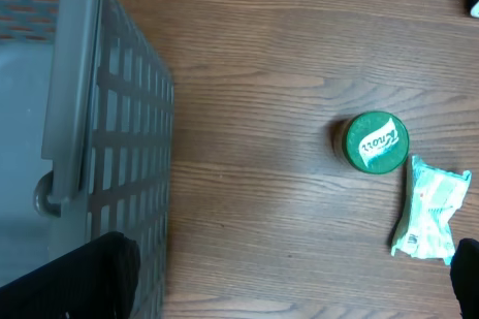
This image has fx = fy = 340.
**Question:** Looking down from my wrist, is the grey basket at x=66, y=83 off to my left?
A) Yes
B) No
**Answer:** A

**Question:** Looking down from my wrist, is the green-lidded jar at x=371, y=142 off to my left?
A) No
B) Yes
**Answer:** A

**Question:** vertical offset of the grey basket at x=66, y=83 from the tool axis in the gripper's own frame?
A) 2.7 centimeters up
B) 2.7 centimeters down
**Answer:** A

**Question:** The grey basket at x=66, y=83 — how far ahead of the fingertips along the approach axis?
A) 14.8 centimeters
B) 7.2 centimeters
**Answer:** B

**Question:** Along the line the hand is pointing, how far ahead of the fingertips does the green-lidded jar at x=371, y=142 lie?
A) 22.7 centimeters
B) 34.3 centimeters
C) 52.0 centimeters
**Answer:** A

